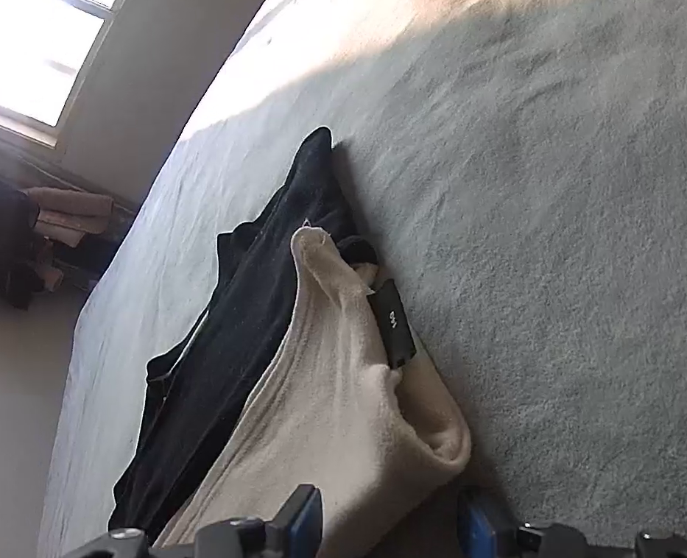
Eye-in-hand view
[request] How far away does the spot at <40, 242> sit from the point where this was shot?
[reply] The distance between the lens and the spot at <40, 242> is 92.3 inches.
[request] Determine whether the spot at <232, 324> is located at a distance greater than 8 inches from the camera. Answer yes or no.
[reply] yes
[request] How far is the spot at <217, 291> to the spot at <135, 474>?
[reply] Measured point to point, the spot at <217, 291> and the spot at <135, 474> are 7.4 inches apart.
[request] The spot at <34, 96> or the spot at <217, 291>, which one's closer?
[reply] Comparing how far the spot at <217, 291> and the spot at <34, 96> are from the camera, the nearer is the spot at <217, 291>.
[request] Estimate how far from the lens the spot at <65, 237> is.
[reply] Relative to the camera, the spot at <65, 237> sits at a depth of 95.8 inches.
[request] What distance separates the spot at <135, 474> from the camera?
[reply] The spot at <135, 474> sits 17.9 inches from the camera.
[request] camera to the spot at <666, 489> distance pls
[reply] The z-distance from the camera to the spot at <666, 489> is 4.0 inches.
